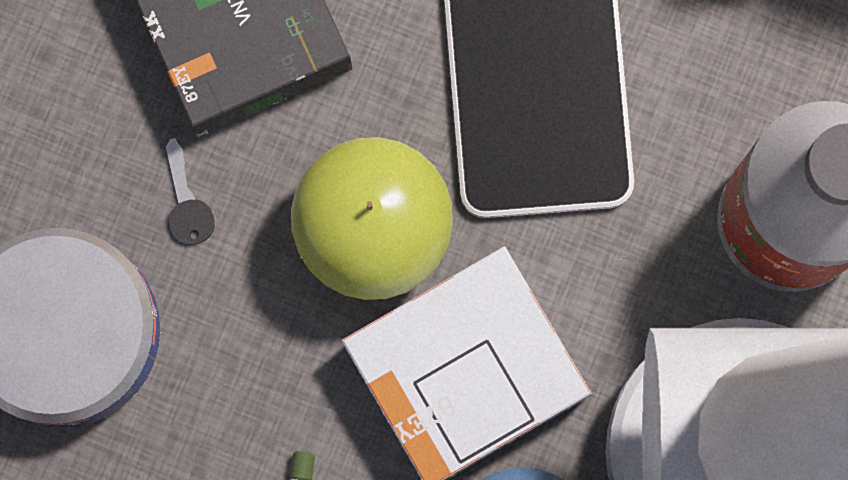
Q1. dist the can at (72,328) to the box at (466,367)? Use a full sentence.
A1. As the crow flies, the can at (72,328) to the box at (466,367) is 17.0 centimeters.

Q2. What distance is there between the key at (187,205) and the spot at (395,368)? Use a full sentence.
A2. The vector from the key at (187,205) to the spot at (395,368) has a length of 12.3 centimeters.

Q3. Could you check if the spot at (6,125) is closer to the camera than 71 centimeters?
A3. Nope.

